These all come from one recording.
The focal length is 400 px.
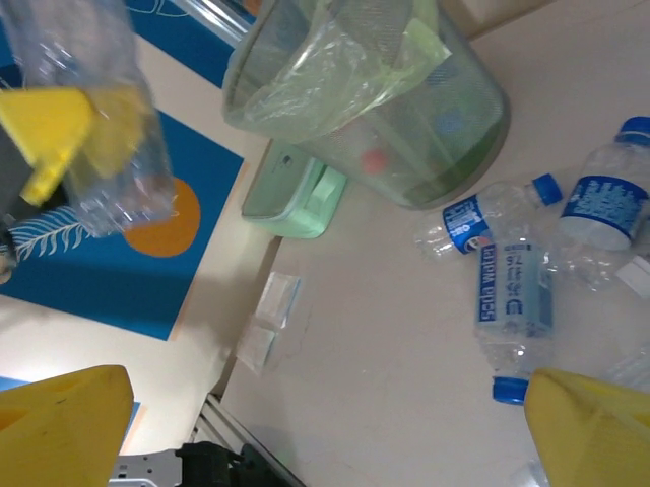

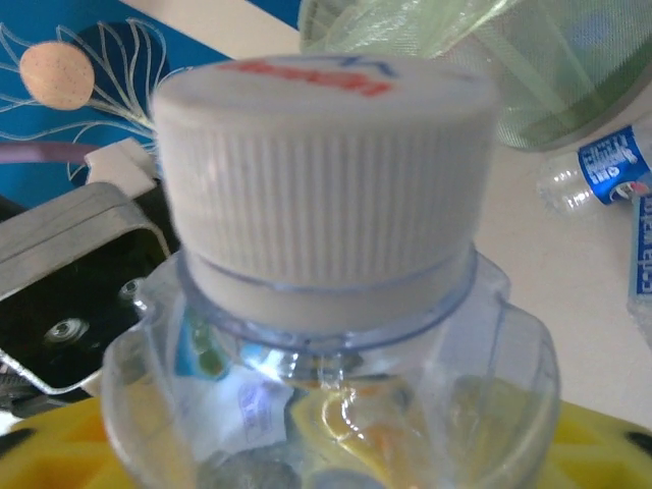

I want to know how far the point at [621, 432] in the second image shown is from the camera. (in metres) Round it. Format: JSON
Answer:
{"estimate_m": 0.06}
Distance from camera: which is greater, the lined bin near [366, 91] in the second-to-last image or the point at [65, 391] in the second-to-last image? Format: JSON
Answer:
{"estimate": "lined bin near [366, 91] in the second-to-last image"}
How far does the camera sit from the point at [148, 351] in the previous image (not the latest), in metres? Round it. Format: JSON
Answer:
{"estimate_m": 0.77}
